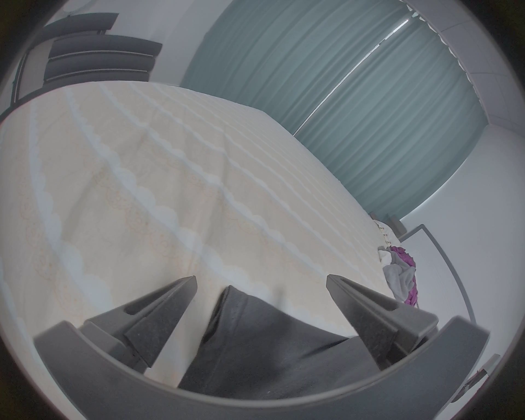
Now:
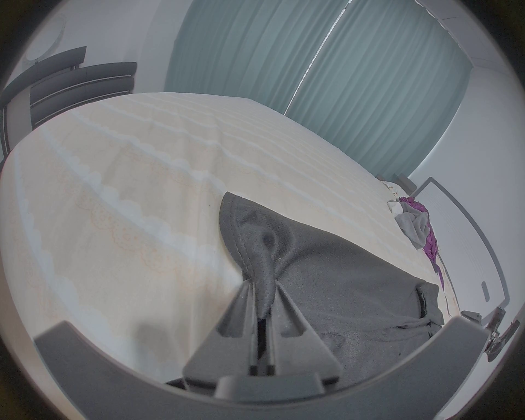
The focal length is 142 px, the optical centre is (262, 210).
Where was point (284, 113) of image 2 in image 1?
[294, 134]
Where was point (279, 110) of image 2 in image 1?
[290, 129]
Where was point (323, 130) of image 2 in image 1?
[328, 159]
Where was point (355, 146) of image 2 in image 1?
[356, 182]
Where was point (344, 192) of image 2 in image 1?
[343, 247]
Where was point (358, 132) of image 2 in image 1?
[362, 168]
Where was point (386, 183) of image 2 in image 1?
[378, 223]
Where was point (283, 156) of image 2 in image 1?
[291, 201]
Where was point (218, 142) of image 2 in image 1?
[220, 177]
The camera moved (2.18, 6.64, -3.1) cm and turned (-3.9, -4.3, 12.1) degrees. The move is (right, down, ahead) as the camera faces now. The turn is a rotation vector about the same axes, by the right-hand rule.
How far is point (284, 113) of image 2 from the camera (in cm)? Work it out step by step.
Same point in image 1: (294, 134)
Lens distortion: too large to triangulate
Depth ≈ 128.9 cm
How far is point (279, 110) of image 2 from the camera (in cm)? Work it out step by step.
Same point in image 1: (290, 129)
Lens distortion: too large to triangulate
Depth ≈ 127.6 cm
